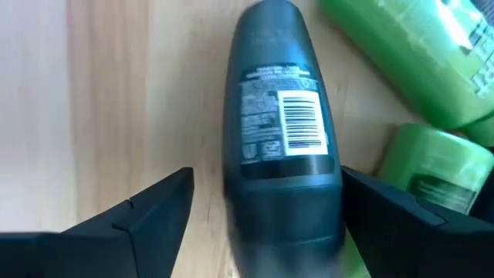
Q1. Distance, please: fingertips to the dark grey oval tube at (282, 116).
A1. 3.9 cm from the fingertips.

